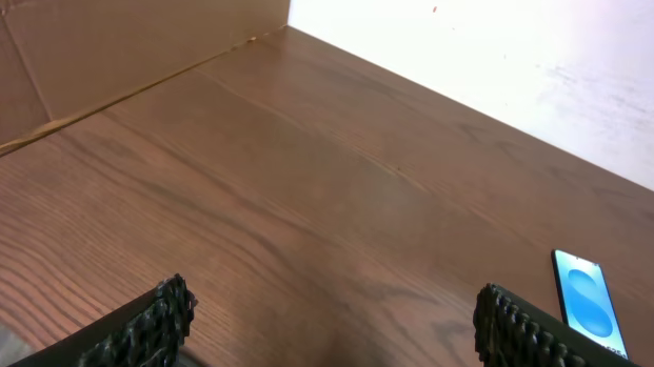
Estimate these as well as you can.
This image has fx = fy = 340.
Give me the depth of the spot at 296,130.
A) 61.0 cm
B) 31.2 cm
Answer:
A
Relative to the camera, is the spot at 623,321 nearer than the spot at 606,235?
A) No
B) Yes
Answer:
B
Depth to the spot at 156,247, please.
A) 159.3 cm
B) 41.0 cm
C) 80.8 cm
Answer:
B
